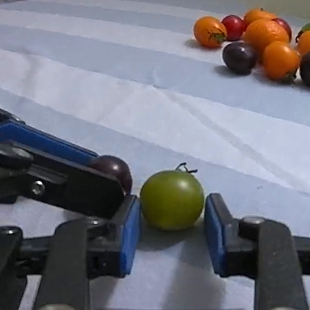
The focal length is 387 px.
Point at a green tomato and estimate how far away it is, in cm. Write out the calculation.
Location: (172, 199)
Edges: (161, 171), (183, 230)
Size in the image = √((183 − 161)² + (230 − 171)²) = 63 px
Actual size ≈ 2.5 cm
Depth = focal length × actual size ÷ size in the image = 387 × 2.5 ÷ 63 = 15.4 cm
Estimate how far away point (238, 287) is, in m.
0.133
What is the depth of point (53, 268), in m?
0.074
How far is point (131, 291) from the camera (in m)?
0.134
